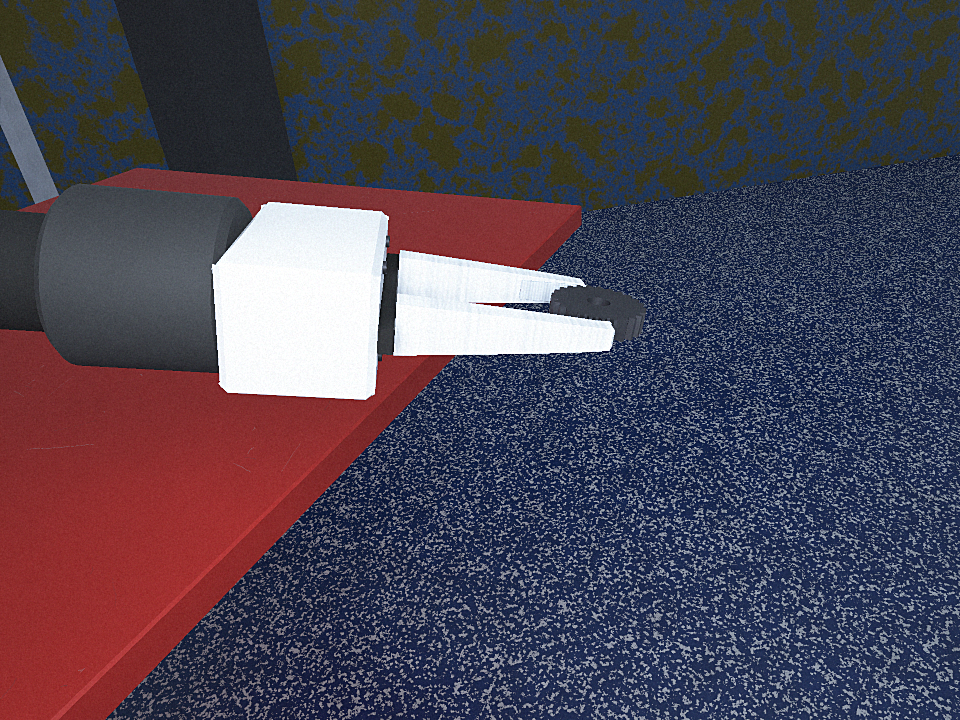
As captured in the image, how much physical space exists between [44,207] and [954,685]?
1662mm

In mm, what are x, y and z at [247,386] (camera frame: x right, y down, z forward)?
(-83, 9, 243)

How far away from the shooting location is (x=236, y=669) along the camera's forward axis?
3.941 ft

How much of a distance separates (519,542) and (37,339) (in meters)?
0.96

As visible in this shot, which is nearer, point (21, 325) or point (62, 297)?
point (62, 297)

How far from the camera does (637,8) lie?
8.568 feet

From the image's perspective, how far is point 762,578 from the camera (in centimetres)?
127.3

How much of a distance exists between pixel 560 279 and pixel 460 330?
74mm

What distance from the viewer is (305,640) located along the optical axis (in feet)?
4.07

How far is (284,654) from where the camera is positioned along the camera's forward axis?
1219 millimetres

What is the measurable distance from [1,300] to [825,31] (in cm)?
330.4

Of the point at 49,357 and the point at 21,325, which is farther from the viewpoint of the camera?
the point at 49,357

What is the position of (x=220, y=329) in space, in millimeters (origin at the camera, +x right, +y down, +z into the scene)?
(-89, -10, 234)

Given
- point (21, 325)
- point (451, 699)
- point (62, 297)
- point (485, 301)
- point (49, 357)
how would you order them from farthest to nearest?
point (451, 699) > point (49, 357) > point (485, 301) > point (21, 325) > point (62, 297)

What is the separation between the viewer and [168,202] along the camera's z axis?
0.25 meters

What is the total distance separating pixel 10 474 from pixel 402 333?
44.1cm

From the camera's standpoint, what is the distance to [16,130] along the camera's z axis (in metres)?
2.36

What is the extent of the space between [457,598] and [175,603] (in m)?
0.95

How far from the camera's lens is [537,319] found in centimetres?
25.6

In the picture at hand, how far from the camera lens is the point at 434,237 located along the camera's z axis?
0.87 m

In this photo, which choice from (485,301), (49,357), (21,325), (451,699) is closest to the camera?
(21,325)

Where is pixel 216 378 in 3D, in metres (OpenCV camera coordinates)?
(-0.240, 0.017, 0.618)
